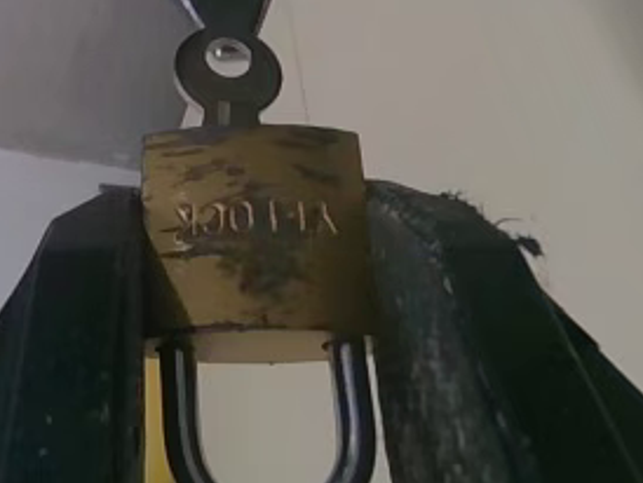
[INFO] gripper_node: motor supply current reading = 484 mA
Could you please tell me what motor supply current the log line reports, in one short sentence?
The reported motor supply current is 484 mA.
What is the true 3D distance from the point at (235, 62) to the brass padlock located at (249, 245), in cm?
Approx. 2.7 centimeters.
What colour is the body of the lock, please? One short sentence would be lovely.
The body of the lock is a brassy gold colour.
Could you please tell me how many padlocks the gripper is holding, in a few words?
Just one padlock
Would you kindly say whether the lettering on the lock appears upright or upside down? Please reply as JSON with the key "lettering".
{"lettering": "upside down"}
